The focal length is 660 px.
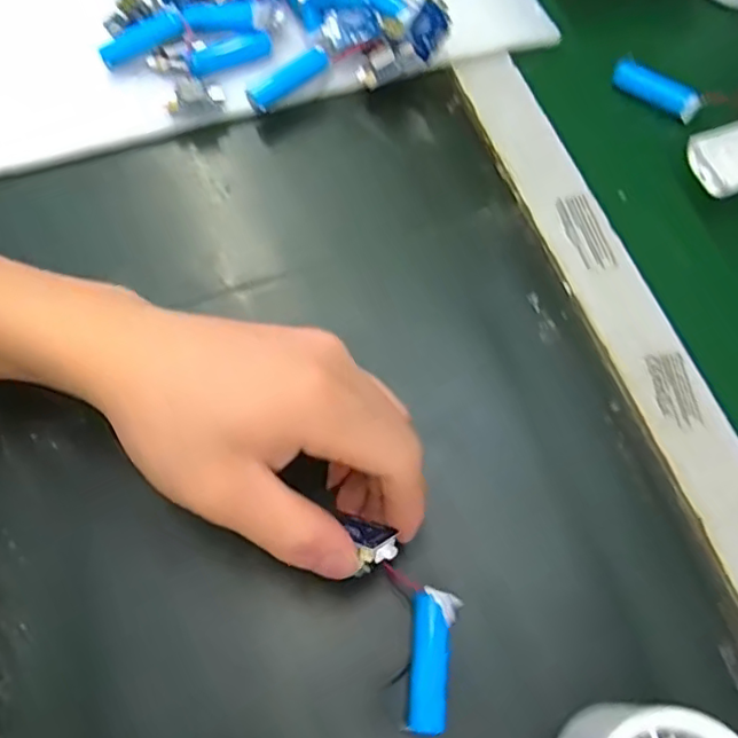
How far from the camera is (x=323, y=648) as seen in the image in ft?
1.014

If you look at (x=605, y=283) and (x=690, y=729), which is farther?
(x=605, y=283)

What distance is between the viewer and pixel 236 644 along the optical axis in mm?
303

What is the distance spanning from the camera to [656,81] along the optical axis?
38.6 centimetres

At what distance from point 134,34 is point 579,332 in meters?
0.291

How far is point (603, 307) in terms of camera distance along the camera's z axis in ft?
1.089

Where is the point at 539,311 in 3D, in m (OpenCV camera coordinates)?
(0.084, -0.028, 0.327)

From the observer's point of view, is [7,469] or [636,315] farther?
[636,315]

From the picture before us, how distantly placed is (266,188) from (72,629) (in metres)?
0.233

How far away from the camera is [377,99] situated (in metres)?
0.390

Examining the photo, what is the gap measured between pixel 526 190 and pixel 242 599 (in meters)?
0.256

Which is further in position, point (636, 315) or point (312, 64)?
point (312, 64)

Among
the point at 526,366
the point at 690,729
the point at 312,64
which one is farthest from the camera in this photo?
the point at 312,64

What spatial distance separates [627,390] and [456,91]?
202mm

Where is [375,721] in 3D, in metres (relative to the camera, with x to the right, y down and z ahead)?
(0.003, 0.156, 0.293)

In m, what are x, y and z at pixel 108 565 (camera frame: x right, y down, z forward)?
(-0.113, 0.085, 0.289)

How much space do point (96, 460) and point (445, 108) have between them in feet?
0.880

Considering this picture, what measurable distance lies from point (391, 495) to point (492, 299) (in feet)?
0.442

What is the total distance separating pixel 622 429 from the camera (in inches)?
12.01

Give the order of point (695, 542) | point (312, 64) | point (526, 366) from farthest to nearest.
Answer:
1. point (312, 64)
2. point (526, 366)
3. point (695, 542)

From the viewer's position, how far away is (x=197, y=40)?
1.247 ft

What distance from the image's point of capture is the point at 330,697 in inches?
11.77

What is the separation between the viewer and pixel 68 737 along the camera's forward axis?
264mm
